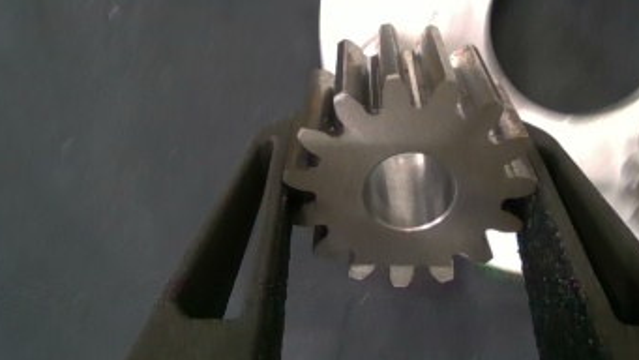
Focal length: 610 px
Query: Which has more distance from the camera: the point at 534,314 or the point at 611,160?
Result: the point at 611,160
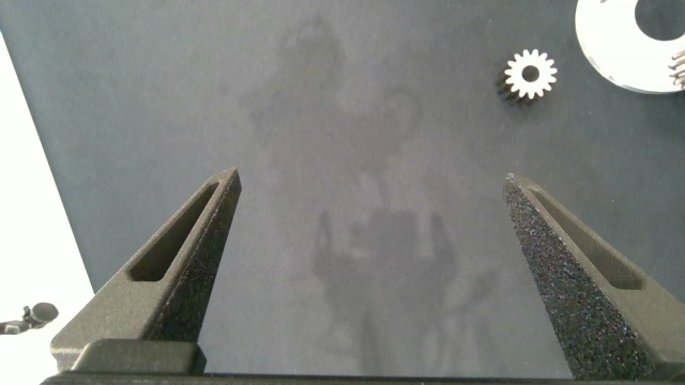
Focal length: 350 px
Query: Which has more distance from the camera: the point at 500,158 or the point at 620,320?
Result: the point at 500,158
